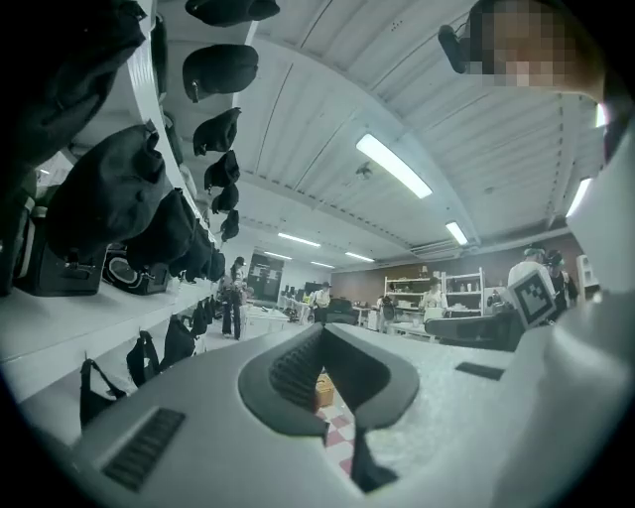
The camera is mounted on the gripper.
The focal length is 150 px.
> Looking at this photo, what's the depth of pixel x=398, y=257? (in metres) Digits only.
4.50
> what is distance of pixel x=289, y=216 to the camera
(in metres) Digits only.
3.55
> Camera distance of pixel x=337, y=171? (in metres) Digits only.
2.03
> what is distance of pixel x=395, y=179 to the camera
(in metres) Digits only.
1.94
> Pixel x=336, y=184 is how far from the camera? (in metres) Digits only.
2.29
> Quick check: how far is pixel x=320, y=200 from pixel x=395, y=179? (in metres) Digits only.
1.39
